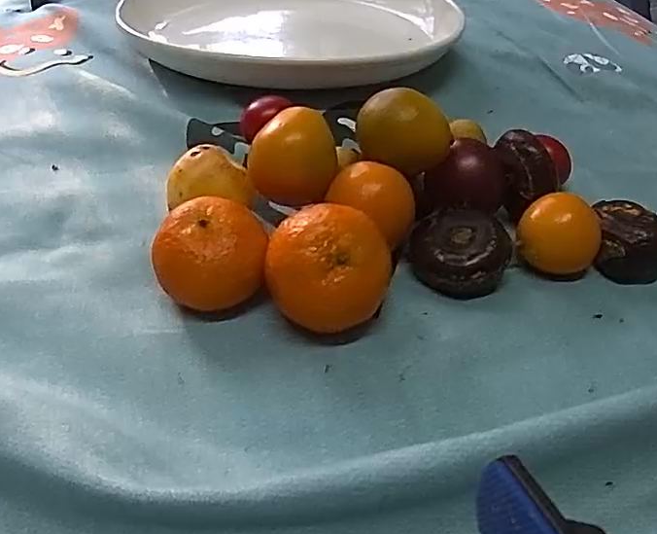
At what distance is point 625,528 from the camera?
15.7 cm

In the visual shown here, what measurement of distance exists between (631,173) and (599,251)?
4.17 inches

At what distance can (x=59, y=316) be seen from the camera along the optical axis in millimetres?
213

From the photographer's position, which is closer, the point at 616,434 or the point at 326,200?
the point at 616,434

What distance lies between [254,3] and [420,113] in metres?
0.296

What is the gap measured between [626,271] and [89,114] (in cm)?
30.2

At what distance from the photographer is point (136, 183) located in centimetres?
28.6

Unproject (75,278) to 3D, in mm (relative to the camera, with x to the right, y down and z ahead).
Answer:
(-104, 4, 230)

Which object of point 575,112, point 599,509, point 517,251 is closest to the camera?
point 599,509

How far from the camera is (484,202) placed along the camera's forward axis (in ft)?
0.857

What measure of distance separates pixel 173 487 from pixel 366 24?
39.9 cm

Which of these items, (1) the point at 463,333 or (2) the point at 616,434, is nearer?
(2) the point at 616,434

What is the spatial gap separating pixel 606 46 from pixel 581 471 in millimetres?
435

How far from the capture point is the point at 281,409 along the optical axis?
0.193 metres

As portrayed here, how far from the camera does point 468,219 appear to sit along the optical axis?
247 millimetres

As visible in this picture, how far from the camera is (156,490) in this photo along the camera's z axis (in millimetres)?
149

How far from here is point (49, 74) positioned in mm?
367

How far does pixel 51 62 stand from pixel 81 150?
0.427ft

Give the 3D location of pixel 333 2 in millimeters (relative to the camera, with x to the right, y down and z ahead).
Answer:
(11, -231, 488)

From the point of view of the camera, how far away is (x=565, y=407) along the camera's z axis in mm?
200

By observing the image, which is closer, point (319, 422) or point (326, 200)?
point (319, 422)

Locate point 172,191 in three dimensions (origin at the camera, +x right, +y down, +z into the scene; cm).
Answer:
(-6.6, -3.3, 24.7)

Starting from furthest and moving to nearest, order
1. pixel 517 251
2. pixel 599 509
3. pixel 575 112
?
1. pixel 575 112
2. pixel 517 251
3. pixel 599 509
